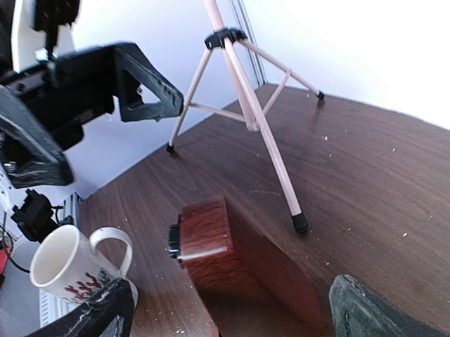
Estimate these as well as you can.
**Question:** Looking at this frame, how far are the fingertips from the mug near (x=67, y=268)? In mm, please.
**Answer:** Roughly 210 mm

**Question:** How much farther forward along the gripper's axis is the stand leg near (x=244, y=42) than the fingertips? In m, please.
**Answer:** Roughly 0.368 m

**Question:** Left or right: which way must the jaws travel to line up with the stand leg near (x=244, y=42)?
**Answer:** Right

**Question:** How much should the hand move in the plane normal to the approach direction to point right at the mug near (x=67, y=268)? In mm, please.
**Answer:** 173 mm to the left / 92 mm down

